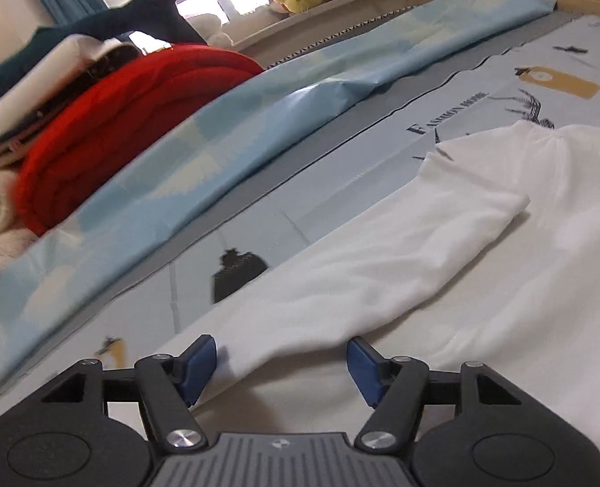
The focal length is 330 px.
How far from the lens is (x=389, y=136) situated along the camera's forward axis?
0.35 meters

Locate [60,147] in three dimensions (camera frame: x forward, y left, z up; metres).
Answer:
(0.477, 0.435, 0.185)

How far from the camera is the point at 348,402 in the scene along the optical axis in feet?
0.46

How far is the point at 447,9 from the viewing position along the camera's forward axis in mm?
648

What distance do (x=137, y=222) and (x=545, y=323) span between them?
487mm

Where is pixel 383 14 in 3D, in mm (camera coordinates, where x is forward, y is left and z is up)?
(1068, -340, 917)

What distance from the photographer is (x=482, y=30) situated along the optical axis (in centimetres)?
48.7

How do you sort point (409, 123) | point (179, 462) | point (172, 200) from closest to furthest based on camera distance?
point (179, 462) → point (409, 123) → point (172, 200)

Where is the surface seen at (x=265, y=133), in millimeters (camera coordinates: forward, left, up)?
(458, 49, 159)

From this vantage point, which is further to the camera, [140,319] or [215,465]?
[140,319]

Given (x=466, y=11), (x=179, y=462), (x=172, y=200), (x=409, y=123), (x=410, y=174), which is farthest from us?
(x=466, y=11)

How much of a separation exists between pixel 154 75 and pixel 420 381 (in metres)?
0.61

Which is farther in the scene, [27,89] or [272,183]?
[27,89]

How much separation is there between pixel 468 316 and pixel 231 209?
297 millimetres

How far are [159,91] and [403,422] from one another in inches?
24.21

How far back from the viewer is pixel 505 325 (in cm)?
14.8

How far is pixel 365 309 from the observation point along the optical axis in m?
0.16

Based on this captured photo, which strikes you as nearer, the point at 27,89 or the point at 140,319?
the point at 140,319

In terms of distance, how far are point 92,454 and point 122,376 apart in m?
0.04

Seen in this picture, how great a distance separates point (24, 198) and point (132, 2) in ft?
1.73

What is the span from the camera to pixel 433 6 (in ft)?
2.18

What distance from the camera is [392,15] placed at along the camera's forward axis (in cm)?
104.1

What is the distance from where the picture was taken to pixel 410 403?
2.92 inches
